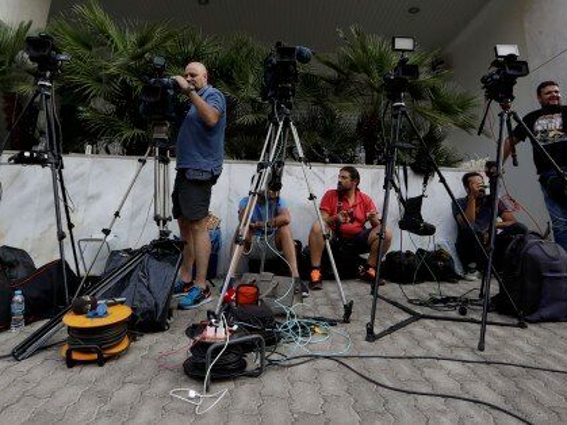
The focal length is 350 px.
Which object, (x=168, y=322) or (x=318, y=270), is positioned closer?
(x=168, y=322)

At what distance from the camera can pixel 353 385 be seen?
5.08 ft

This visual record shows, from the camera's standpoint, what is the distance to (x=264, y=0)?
20.4 ft

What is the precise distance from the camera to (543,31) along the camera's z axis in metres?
4.80

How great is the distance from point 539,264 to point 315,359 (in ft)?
5.95

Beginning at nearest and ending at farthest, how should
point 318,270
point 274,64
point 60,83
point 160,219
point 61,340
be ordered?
point 61,340, point 274,64, point 160,219, point 318,270, point 60,83

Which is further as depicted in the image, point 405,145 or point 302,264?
point 302,264

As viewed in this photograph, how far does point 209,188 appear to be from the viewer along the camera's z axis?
2840 mm

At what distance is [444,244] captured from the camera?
14.6 ft

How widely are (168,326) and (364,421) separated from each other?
4.70 feet

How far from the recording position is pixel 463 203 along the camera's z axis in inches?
170

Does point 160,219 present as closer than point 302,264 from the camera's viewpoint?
Yes

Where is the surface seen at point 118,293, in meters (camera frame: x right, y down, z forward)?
(-1.07, 0.52, 2.25)

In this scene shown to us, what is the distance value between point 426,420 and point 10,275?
9.12 feet

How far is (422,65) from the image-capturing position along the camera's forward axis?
5.03 meters

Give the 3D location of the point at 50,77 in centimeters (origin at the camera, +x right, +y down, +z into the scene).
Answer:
(-164, -94, 244)

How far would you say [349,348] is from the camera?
6.41ft

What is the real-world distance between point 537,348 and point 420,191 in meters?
2.85

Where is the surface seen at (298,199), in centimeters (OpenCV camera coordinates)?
(18, -16, 440)

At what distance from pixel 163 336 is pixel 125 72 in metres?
3.37

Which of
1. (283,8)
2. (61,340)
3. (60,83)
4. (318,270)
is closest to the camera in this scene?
(61,340)

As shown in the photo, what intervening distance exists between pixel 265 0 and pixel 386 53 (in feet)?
8.93

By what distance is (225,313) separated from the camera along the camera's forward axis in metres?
1.94
